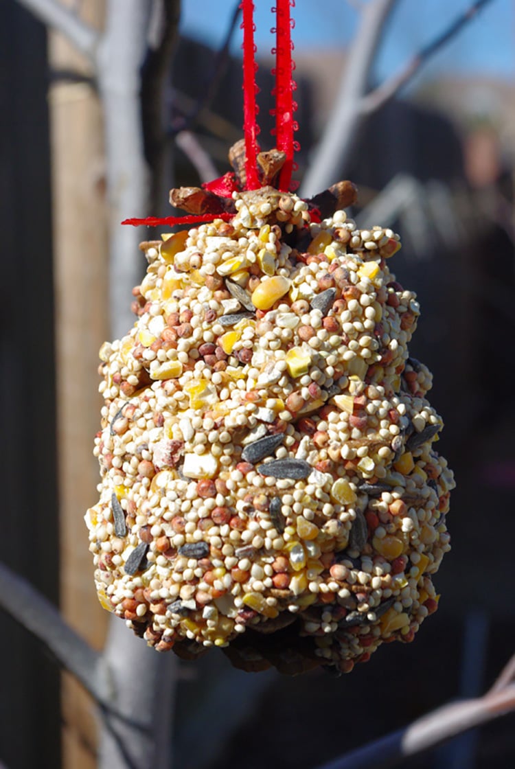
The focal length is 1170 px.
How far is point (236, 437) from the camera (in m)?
0.23
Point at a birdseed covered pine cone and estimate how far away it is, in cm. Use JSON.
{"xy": [270, 441], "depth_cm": 22.6}
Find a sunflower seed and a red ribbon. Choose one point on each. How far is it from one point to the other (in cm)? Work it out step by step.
Sunflower seed: at (285, 468), depth ≈ 22.5 cm
Red ribbon: at (178, 220), depth ≈ 24.4 cm
Difference in the image plane ≈ 5.5 cm
Depth difference = 24.4 - 22.5 = 1.9 cm
Straight-line distance = √(difference in the image plane² + depth difference²) = √(5.5² + 1.9²) = 5.8 cm
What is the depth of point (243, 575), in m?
0.23
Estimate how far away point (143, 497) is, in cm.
23.3
